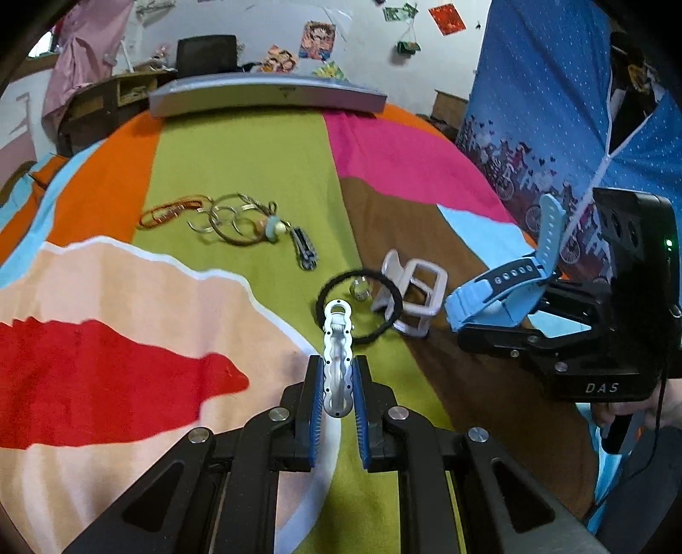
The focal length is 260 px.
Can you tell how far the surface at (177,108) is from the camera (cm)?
About 21 cm

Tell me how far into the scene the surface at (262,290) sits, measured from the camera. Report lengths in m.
About 0.19 m

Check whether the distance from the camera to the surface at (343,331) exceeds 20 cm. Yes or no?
No

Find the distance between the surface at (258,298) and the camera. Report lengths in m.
About 0.18 m

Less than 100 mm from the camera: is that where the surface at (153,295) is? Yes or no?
No

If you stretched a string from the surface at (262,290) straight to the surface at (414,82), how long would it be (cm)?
About 252 cm

